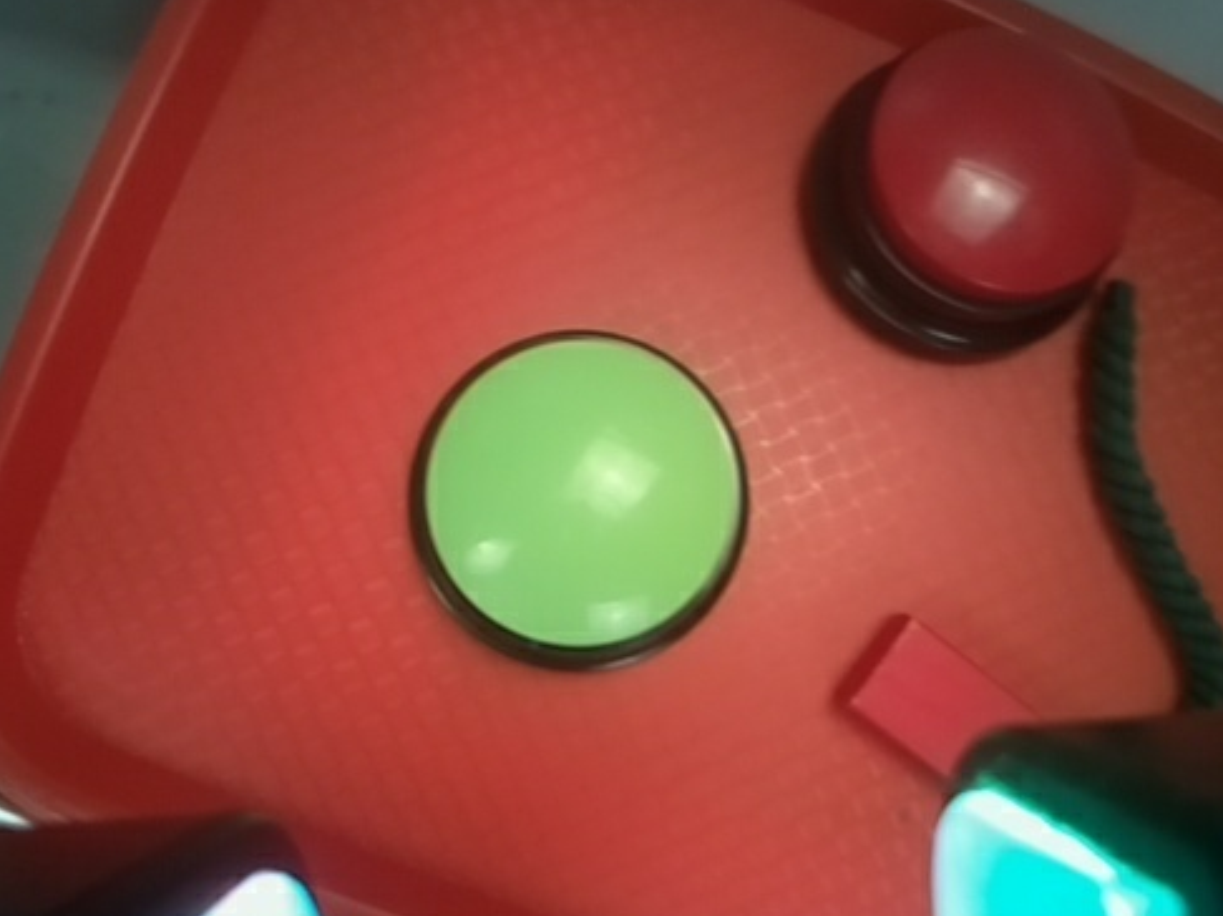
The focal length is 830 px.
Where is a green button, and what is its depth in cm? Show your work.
Location: (580, 497)
Endpoints: (578, 333), (578, 668)
Apparent span = 668 − 333 = 335 px
Real span ≈ 7.8 cm
Distance = focal length × real span ÷ apparent span = 830 × 7.8 ÷ 335 = 19.3 cm
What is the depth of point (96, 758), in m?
0.208
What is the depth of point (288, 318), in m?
0.215
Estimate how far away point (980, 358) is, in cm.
22.7
